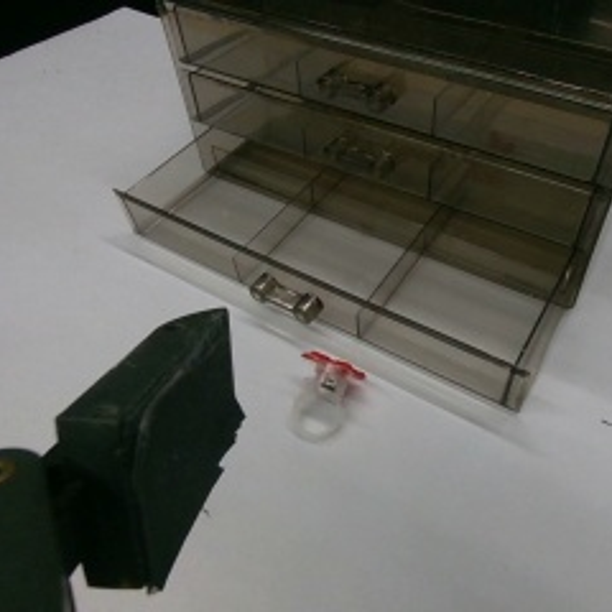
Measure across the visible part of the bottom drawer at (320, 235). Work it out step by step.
Real size ≈ 22.5 cm
Edge pixels: (161, 168), (549, 331)
Size in the image = √((549 - 161)² + (331 - 168)²) = 421 px
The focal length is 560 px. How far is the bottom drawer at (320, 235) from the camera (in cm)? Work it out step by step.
Depth = focal length · real size / size in the image = 560 · 22.5 / 421 = 29.9 cm
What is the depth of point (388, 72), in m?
0.235
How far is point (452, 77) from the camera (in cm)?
22.2
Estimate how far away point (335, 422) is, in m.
0.231
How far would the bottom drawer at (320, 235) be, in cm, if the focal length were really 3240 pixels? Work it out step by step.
Depth = focal length · real size / size in the image = 3240 · 22.5 / 421 = 173.2 cm
